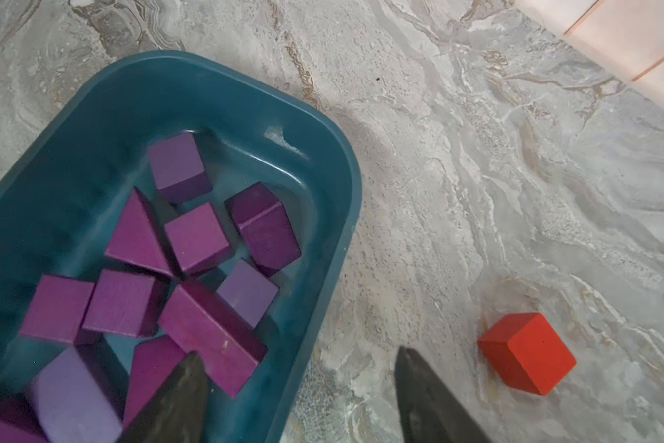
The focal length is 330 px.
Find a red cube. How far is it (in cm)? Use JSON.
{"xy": [527, 353], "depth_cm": 18.6}
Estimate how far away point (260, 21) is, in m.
0.299
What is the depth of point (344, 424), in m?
0.190
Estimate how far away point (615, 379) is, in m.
0.210
